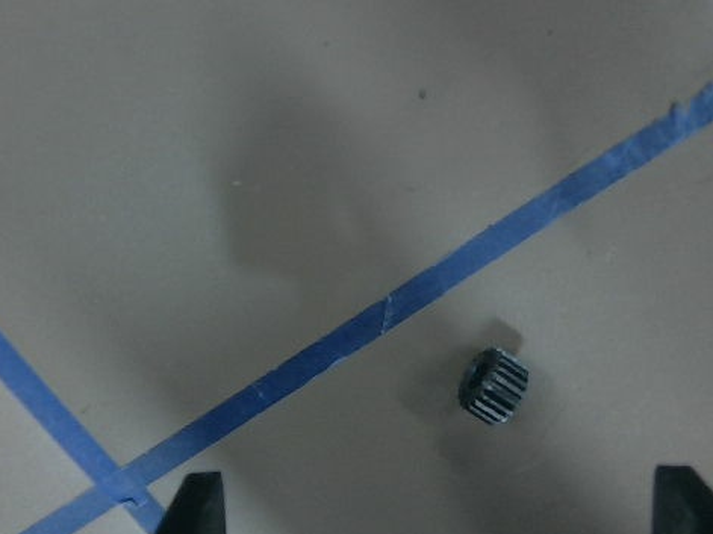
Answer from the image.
What's the left-right, up-down, front-back correction to get the jaws on the small dark toothed bearing gear? (in centimeters) Answer: About 2.3 centimetres right, 0.5 centimetres up and 5.8 centimetres forward.
